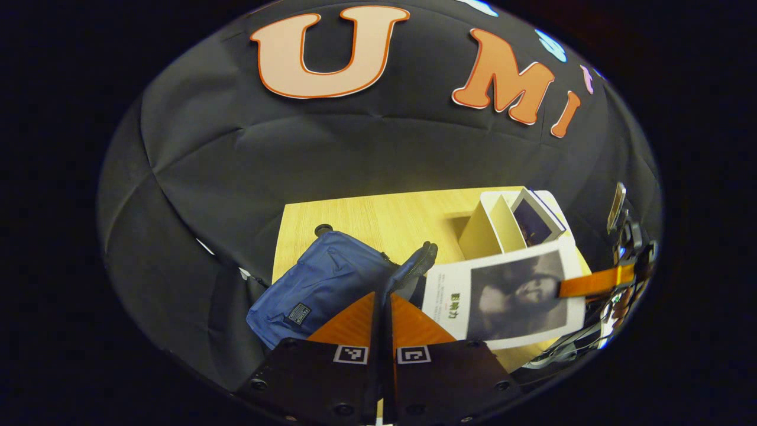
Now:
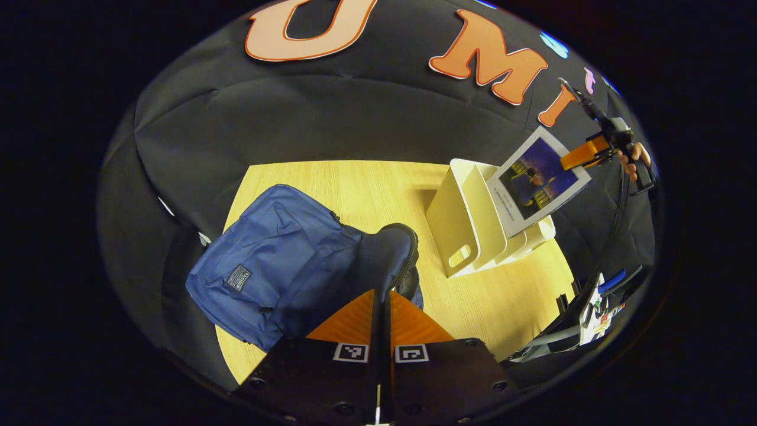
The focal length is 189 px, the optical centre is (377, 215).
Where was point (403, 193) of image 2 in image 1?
[436, 223]
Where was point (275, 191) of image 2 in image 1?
[328, 238]
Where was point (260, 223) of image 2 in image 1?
[317, 266]
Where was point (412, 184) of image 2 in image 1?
[443, 213]
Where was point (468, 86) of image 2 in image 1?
[488, 114]
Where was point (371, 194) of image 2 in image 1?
[407, 227]
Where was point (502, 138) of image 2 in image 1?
[520, 158]
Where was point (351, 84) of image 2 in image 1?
[381, 124]
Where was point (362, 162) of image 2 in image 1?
[394, 194]
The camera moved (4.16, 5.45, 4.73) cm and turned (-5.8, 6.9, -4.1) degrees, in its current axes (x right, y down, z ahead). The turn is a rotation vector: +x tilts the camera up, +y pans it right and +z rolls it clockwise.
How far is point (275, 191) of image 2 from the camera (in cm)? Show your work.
Same point in image 1: (328, 238)
Lens distortion: too large to triangulate
Estimated depth ≈ 33.3 cm
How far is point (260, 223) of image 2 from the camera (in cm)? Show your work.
Same point in image 1: (317, 266)
Lens distortion: too large to triangulate
Estimated depth ≈ 29.5 cm
